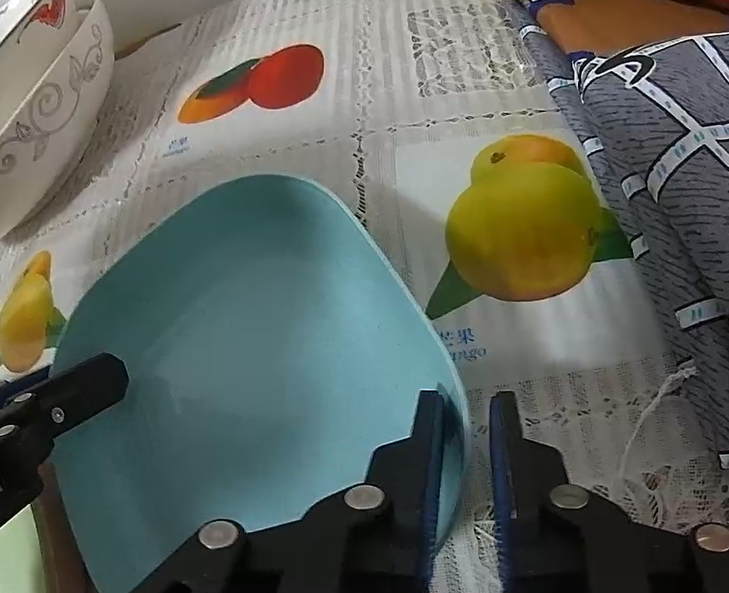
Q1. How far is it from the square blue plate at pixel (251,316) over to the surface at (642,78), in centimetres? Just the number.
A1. 15.1

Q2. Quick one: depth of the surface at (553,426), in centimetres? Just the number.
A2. 12.7

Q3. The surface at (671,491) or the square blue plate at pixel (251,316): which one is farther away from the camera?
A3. square blue plate at pixel (251,316)

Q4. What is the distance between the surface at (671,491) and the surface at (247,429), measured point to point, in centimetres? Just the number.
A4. 13.5

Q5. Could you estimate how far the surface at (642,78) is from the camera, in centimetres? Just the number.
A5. 11.3

